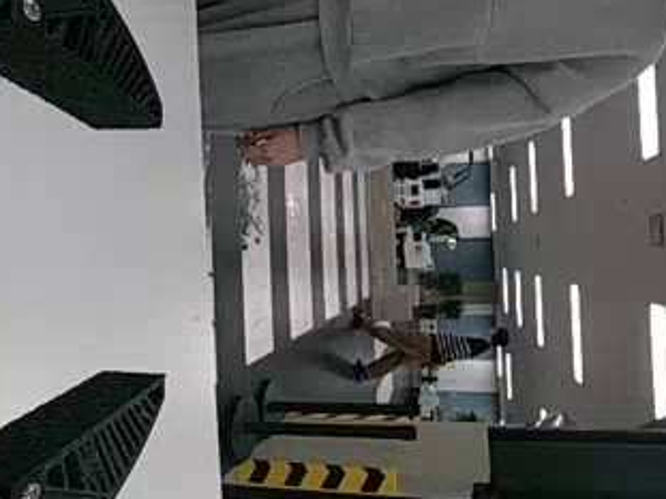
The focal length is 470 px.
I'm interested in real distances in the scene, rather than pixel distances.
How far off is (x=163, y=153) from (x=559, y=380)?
7507 mm

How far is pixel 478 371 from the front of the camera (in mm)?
11098

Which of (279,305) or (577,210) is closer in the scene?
(279,305)

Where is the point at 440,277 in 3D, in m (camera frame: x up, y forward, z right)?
(-0.642, 10.774, 2.478)

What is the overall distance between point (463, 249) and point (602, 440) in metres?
9.252

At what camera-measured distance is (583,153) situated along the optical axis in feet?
17.387

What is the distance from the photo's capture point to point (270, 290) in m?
2.878

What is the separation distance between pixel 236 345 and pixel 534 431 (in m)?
1.466

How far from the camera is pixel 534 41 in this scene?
0.630 metres

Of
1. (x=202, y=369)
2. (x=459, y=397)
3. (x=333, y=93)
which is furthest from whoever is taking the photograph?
(x=459, y=397)

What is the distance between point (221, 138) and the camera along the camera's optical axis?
2.313 metres

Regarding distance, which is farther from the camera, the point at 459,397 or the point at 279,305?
the point at 459,397

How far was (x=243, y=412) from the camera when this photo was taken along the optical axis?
7.685ft

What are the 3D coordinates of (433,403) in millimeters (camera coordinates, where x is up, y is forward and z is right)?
(-3670, 11046, 2393)

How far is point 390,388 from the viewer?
8.244 meters

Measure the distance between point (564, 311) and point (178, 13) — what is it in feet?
22.572

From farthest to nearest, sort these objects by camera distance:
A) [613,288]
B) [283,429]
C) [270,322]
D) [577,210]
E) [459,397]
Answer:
[459,397] > [577,210] > [613,288] > [270,322] > [283,429]

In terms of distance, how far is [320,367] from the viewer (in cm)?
390.6

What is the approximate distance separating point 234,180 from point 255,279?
58.0 centimetres

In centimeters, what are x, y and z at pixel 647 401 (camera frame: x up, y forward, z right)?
(-128.0, 387.1, 264.8)

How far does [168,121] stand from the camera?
0.539 m

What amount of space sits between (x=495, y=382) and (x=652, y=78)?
8730 mm
